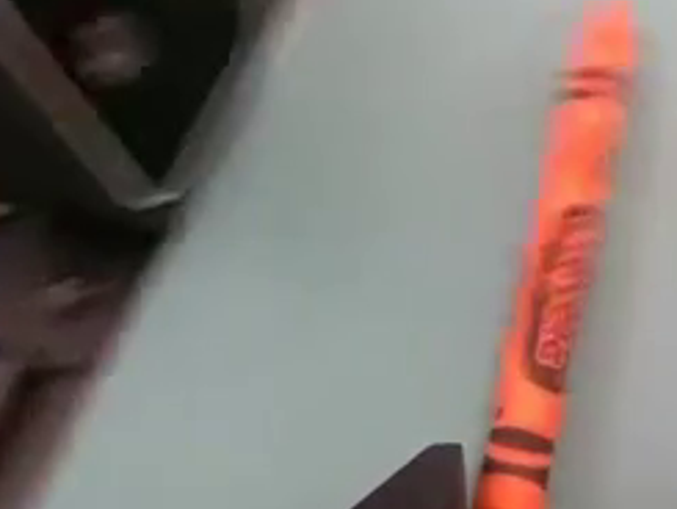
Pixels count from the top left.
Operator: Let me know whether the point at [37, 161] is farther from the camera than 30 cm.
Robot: no
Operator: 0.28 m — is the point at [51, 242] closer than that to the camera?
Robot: yes
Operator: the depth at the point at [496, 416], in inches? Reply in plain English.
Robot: The range from the camera to the point at [496, 416] is 4.2 in.
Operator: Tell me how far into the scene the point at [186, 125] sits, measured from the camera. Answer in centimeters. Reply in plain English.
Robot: The range from the camera to the point at [186, 125] is 13.5 cm.
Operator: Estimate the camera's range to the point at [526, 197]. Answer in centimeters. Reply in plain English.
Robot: The depth of the point at [526, 197] is 13.1 cm.
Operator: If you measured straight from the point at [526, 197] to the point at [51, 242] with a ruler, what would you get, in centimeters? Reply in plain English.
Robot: The 3D distance between the point at [526, 197] and the point at [51, 242] comes to 6.8 cm.
